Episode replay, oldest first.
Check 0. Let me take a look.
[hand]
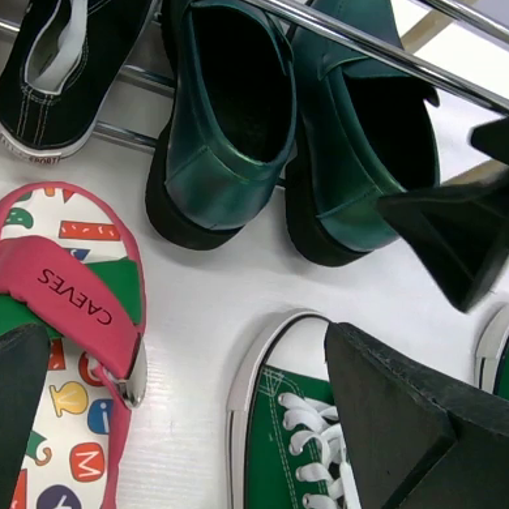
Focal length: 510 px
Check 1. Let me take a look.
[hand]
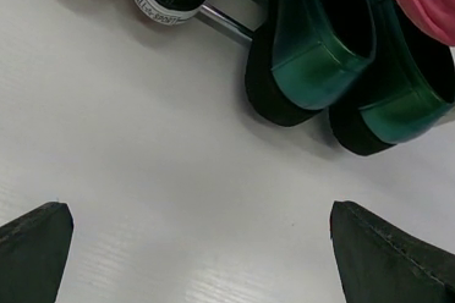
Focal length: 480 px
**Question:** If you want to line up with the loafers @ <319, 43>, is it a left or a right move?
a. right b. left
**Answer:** a. right

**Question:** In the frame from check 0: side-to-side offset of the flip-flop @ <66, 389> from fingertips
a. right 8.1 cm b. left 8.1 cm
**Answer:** b. left 8.1 cm

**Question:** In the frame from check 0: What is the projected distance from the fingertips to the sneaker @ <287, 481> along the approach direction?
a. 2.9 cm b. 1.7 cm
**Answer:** a. 2.9 cm

